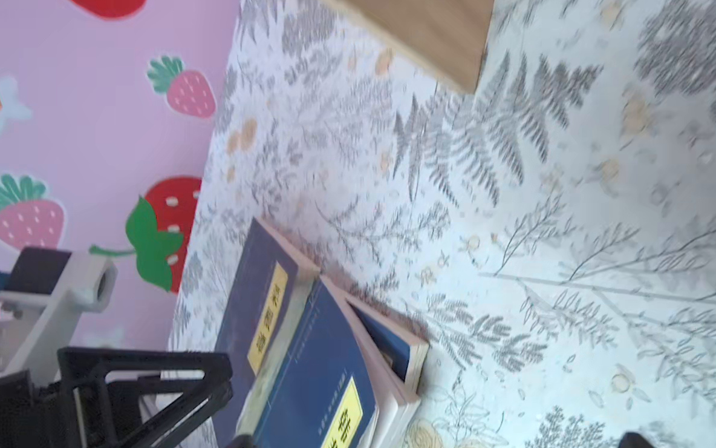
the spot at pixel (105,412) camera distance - 23.8 cm
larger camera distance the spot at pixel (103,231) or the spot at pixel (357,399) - the spot at pixel (103,231)
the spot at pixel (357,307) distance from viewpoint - 30.9 cm
